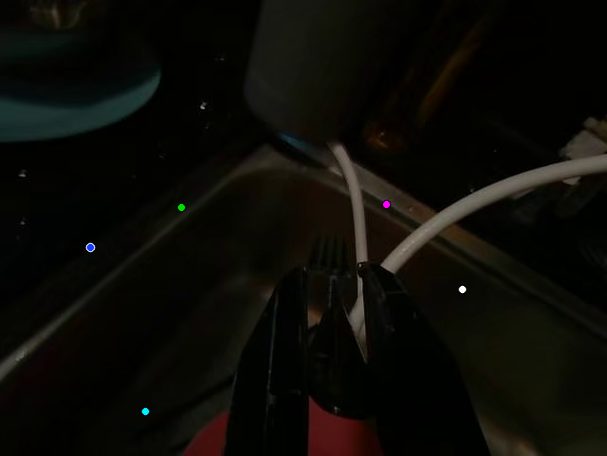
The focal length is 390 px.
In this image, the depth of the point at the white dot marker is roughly 323 millimetres.
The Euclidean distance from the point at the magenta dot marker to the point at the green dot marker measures 157 millimetres.
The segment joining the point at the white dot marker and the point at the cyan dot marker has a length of 275 millimetres.
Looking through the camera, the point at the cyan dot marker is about 302 millimetres away.
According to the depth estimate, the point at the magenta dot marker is 310 millimetres from the camera.
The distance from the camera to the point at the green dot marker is 256 millimetres.
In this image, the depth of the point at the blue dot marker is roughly 208 millimetres.
